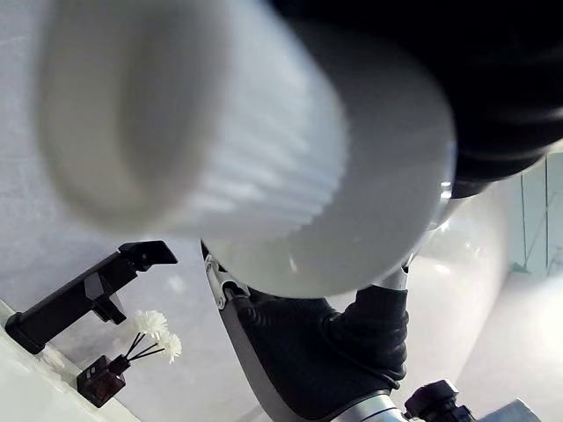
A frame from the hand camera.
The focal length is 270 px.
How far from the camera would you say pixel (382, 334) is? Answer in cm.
13.4
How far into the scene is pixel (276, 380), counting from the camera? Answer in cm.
10.9
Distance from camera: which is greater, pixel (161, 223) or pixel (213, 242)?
pixel (213, 242)
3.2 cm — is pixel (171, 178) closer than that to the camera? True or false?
False.
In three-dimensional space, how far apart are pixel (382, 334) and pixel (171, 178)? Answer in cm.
12.2
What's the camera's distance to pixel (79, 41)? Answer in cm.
7.3
